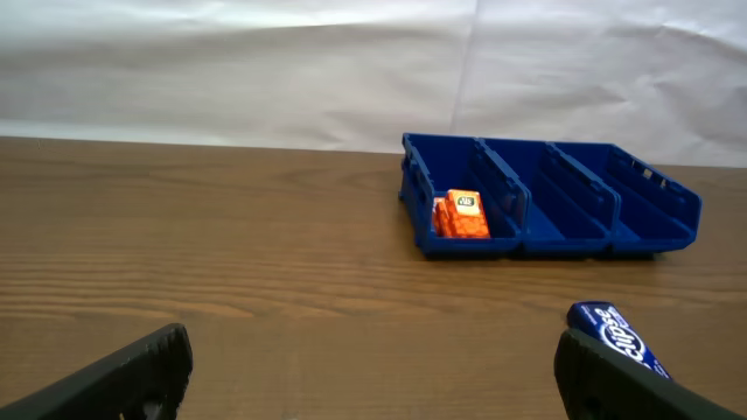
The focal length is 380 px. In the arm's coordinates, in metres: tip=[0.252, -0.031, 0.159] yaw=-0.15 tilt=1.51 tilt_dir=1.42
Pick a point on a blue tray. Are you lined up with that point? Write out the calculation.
Blue tray: at (577, 200)
Going straight down, the gripper lands: below the image
Gap right in the image ≈ 0.233 m
Gap up in the image ≈ 0.331 m
Image right, in the arm's axes = (cos(yaw), sin(yaw)) = (cos(-0.15), sin(-0.15)) = (0.989, -0.149)
Image up, in the arm's axes = (-sin(yaw), cos(yaw)) = (0.149, 0.989)
Move = gap right * image right + gap up * image up = 0.233 * (0.989, -0.149) + 0.331 * (0.149, 0.989) = (0.280, 0.293) m
Goal = tip + move = (0.252, -0.031) + (0.280, 0.293) = (0.532, 0.262) m
Length of the move = sqrt(0.280^2 + 0.293^2) = 0.405 m
Lined up (within 0.02 m)? 0.405 >= 0.02, so no
